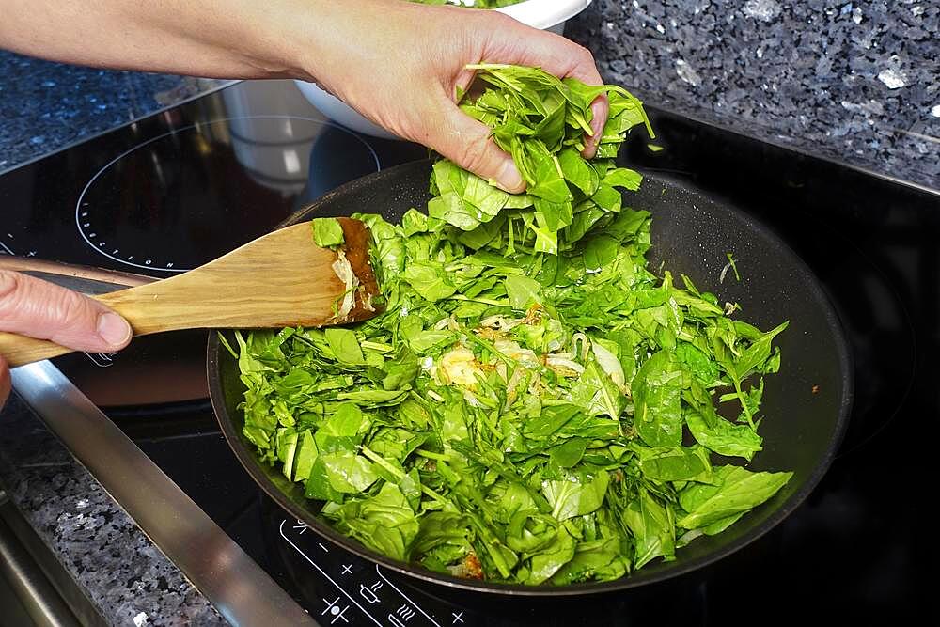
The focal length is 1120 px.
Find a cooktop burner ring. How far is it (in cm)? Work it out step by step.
Pixel: (165, 264)
Edge pixels: (81, 233), (335, 123)
Apparent size = √((335 − 81)² + (233 − 123)²) = 277 px
Real size ≈ 15.1 cm
Distance from the camera = focal length × real size ÷ apparent size = 1120 × 15.1 ÷ 277 = 61.1 cm
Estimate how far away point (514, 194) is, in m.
0.49
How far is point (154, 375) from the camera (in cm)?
53.6
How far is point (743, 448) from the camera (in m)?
0.50
